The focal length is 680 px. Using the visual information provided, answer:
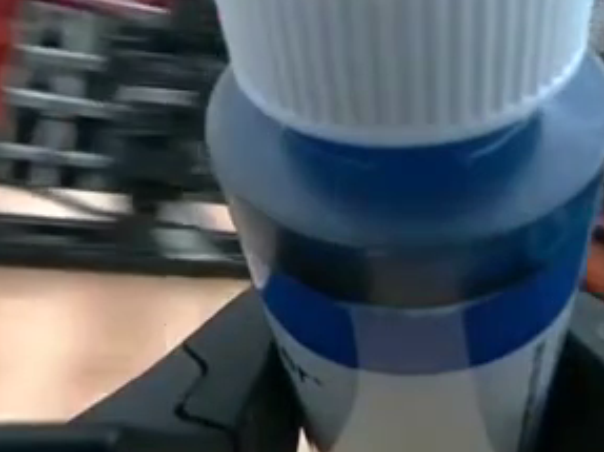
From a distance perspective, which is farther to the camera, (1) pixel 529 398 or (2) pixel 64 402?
(2) pixel 64 402

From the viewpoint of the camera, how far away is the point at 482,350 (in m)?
0.061

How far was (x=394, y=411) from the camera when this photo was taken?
0.067 metres

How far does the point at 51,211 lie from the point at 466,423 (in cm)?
72.1

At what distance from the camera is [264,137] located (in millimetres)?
57

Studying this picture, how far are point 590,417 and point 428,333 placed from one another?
3.0 cm

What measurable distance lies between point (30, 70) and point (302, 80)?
8.089ft

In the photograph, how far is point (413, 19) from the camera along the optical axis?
42mm

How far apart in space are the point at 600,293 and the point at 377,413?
123.60 inches

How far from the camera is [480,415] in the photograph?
6.8 centimetres

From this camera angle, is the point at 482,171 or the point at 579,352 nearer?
the point at 482,171

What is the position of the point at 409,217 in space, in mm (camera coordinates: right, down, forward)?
(8, -1, 51)

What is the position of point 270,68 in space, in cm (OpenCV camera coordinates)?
(-0.2, -1.2, 4.9)

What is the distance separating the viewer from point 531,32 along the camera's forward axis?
1.75 inches

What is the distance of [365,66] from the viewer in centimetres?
4.5

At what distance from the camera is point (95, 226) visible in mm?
725

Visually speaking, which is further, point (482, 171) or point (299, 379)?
point (299, 379)

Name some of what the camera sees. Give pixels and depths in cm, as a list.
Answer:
- blue food coloring bottle [398, 188]: 5.2 cm
